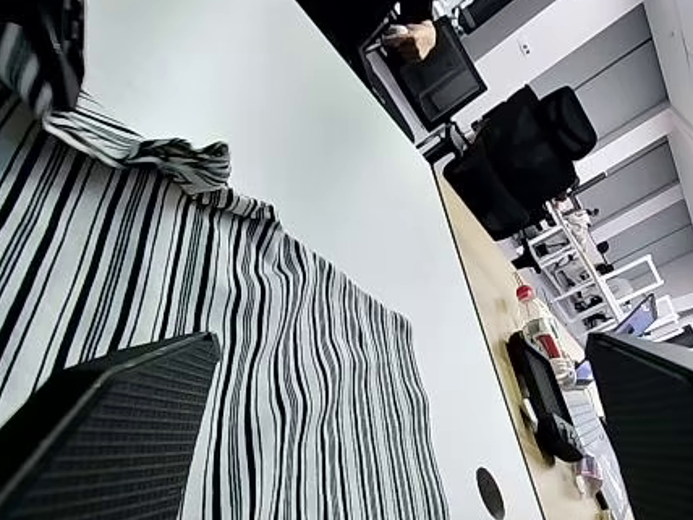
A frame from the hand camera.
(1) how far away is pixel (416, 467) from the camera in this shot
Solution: 33.8 cm
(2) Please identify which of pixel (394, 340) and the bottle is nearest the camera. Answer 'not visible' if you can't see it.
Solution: pixel (394, 340)
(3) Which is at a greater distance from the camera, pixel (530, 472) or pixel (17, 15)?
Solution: pixel (530, 472)
